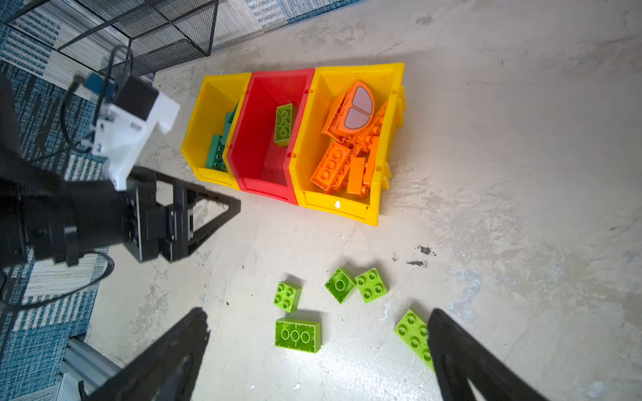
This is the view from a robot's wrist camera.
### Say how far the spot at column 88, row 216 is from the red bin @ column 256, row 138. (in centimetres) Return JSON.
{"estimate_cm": 25.3}

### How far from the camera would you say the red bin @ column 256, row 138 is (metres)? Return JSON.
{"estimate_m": 0.392}

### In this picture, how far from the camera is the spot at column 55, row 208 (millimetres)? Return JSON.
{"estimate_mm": 161}

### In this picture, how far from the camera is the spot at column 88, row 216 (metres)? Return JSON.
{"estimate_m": 0.175}

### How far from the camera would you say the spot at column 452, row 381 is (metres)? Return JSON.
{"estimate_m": 0.081}

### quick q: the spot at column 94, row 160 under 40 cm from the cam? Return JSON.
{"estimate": false}

